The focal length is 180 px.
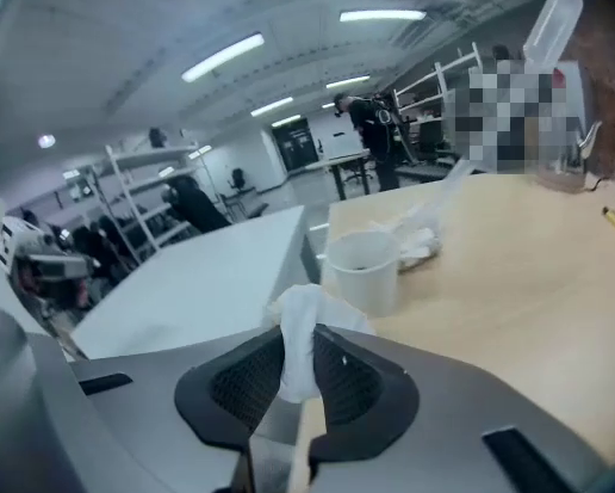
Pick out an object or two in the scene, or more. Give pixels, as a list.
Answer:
- crumpled tissue (303, 309)

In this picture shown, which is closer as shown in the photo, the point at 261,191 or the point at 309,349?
the point at 309,349

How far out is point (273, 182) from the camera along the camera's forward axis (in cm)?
545.9

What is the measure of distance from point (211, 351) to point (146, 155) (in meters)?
3.154

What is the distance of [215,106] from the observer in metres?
3.402

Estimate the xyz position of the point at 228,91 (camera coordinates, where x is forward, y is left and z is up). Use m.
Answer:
(2.873, 1.646, 3.272)

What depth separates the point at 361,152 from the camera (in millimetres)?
1750

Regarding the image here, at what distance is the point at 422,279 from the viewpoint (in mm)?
194

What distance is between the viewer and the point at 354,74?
3.655 m

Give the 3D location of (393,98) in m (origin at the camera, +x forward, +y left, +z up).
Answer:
(2.938, -1.852, 3.074)

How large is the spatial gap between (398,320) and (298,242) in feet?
1.014

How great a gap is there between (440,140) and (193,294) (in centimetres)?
340.1

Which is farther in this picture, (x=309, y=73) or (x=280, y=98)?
(x=280, y=98)

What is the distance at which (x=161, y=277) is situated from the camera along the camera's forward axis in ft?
1.484

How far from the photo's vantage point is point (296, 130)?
4797 millimetres

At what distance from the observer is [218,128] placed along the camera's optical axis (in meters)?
4.442

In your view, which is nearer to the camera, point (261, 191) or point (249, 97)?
point (249, 97)

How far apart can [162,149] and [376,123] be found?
3.053 metres
